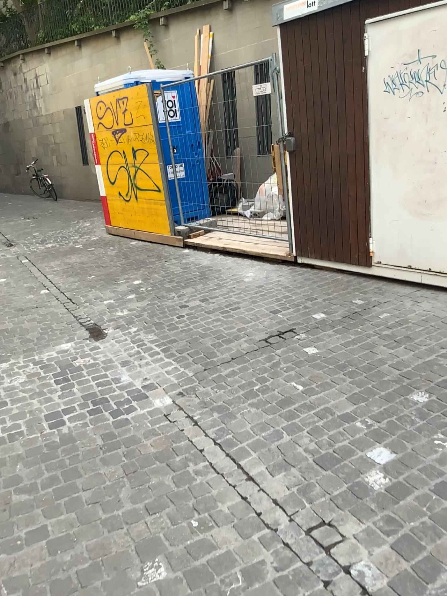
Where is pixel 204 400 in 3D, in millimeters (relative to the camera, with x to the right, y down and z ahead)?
(-114, 609, 3034)

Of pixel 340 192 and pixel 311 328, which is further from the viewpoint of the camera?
pixel 340 192

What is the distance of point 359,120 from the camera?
4324 millimetres

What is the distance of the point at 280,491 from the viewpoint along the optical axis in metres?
2.25

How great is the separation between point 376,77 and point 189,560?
3.76m

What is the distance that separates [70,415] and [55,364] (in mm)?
784

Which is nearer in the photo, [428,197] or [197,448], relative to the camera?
[197,448]

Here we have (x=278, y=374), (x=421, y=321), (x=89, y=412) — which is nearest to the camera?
(x=89, y=412)

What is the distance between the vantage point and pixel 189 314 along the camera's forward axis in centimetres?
439

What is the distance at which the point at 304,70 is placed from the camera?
4617 mm

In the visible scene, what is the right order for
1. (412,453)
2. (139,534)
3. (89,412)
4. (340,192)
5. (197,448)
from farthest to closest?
(340,192), (89,412), (197,448), (412,453), (139,534)

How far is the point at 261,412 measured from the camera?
284 cm

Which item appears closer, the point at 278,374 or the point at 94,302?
the point at 278,374

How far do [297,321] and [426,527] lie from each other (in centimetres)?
216

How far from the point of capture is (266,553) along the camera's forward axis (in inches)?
76.2

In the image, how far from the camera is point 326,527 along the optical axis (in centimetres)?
203

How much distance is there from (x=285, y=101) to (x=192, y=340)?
103 inches

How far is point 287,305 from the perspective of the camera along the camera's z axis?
14.3ft

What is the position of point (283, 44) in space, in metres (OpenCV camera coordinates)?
(0.56, -2.38, 4.74)

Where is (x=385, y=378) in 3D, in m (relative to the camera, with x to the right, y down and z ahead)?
(0.96, 0.48, 3.01)

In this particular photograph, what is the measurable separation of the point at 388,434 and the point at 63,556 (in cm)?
156

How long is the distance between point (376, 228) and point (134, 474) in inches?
123

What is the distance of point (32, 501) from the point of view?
7.59 feet
